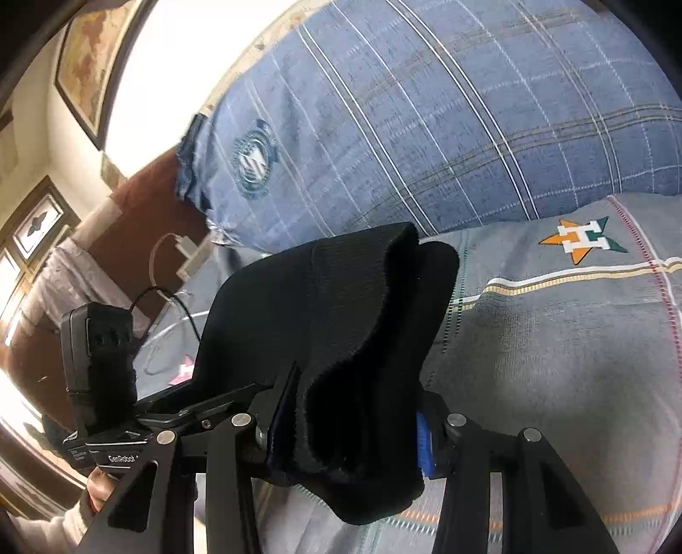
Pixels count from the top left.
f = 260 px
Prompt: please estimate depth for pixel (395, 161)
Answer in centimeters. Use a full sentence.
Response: The estimated depth of pixel (395, 161) from the camera is 32.2 cm.

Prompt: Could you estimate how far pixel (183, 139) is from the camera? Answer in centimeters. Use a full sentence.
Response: The distance between the lens and pixel (183, 139) is 50.8 cm.

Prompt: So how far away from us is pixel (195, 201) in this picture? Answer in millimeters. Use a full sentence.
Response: Looking through the camera, pixel (195, 201) is about 609 mm away.

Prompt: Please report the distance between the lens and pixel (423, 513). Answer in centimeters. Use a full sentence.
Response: Pixel (423, 513) lies at roughly 13.1 cm from the camera.

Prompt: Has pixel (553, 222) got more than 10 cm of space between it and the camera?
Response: Yes

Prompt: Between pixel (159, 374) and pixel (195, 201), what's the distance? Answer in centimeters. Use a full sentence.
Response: The 3D distance between pixel (159, 374) and pixel (195, 201) comes to 47.4 cm.

